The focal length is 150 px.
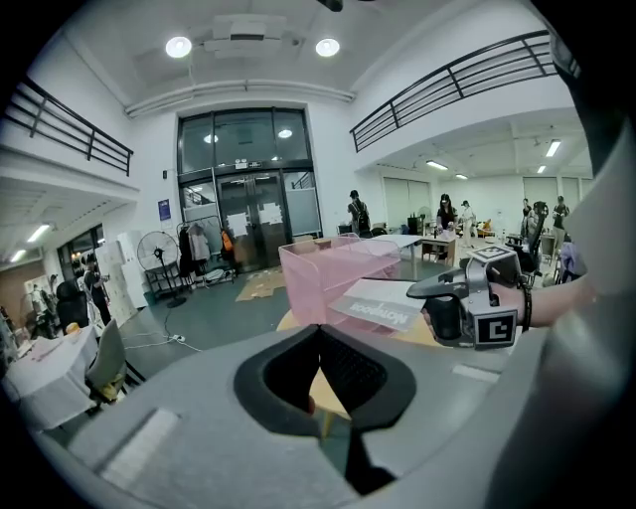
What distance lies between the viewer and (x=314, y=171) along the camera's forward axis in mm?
3777

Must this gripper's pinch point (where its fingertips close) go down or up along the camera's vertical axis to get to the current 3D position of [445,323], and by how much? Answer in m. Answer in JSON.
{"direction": "down", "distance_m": 0.053}

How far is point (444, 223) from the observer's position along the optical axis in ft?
7.364

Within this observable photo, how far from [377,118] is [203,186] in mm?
4575

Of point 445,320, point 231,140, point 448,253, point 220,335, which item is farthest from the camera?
point 231,140

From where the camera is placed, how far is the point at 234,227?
131.75 inches

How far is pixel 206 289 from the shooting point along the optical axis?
287.6 cm

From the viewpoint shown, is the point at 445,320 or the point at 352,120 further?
the point at 352,120

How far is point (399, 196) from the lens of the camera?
4.778m

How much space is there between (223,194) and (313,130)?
2884mm

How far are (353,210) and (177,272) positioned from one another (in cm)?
419.8

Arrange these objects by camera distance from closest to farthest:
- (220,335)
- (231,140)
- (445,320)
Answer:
(445,320)
(220,335)
(231,140)

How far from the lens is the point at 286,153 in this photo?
3.518 metres

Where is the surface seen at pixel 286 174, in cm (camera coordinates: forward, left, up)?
(362.4, 78.7, 207.0)

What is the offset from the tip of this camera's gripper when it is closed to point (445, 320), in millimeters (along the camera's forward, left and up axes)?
(64, -188, -49)

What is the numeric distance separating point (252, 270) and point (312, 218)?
2118 mm

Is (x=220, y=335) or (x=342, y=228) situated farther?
(x=342, y=228)

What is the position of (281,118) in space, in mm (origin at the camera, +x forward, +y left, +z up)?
(3293, 977, 3763)

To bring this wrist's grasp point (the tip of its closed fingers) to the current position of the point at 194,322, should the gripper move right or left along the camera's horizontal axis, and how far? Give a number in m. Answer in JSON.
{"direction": "left", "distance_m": 1.863}

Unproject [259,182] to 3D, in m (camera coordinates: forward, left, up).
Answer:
(3.397, 1.415, 1.767)

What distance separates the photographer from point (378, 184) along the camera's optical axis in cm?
434.2

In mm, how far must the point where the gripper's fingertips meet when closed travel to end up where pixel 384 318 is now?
170

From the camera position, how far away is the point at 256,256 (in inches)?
143.54

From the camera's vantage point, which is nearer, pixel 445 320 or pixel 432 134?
pixel 445 320

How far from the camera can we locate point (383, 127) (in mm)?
2863

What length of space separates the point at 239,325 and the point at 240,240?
2310 mm

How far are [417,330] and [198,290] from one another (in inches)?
156.71
